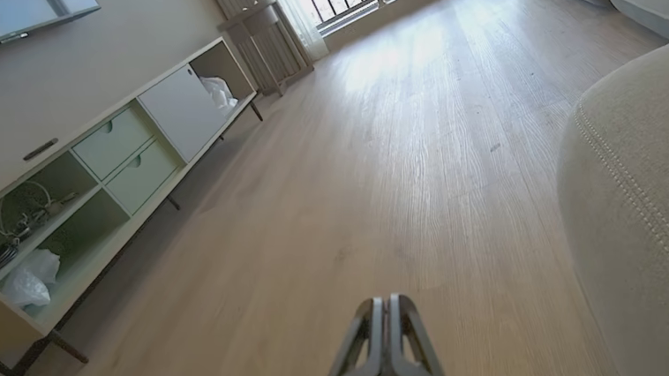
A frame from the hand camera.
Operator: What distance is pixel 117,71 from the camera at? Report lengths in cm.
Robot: It's roughly 236.4cm from the lens.
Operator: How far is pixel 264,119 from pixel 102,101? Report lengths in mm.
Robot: About 874mm, straight-line.
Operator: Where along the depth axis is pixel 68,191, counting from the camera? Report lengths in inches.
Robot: It's 61.9in away.
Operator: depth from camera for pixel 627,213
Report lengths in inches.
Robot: Roughly 12.1in from the viewpoint.
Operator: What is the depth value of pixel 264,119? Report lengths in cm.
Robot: 278.3cm.
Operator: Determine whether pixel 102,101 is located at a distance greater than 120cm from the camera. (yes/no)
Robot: Yes.
